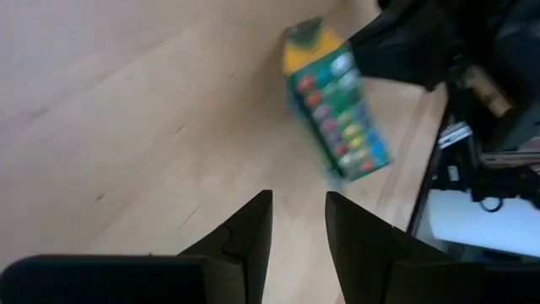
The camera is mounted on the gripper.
Question: how far to the box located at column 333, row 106 from gripper tips in each direction
Answer in meters.
Answer: right: 0.017 m; up: 0.034 m; forward: 0.027 m

